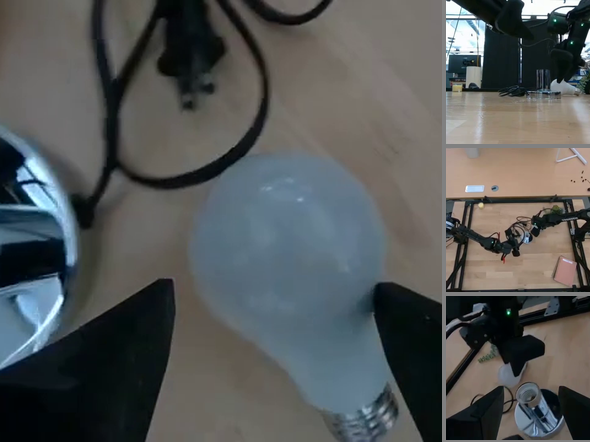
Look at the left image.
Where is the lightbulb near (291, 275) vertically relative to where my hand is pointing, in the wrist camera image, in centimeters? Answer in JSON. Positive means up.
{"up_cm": 0.5}

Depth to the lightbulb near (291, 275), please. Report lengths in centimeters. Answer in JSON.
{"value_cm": 10.8}

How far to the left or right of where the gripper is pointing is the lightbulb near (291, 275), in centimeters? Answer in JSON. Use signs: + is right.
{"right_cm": 0.4}

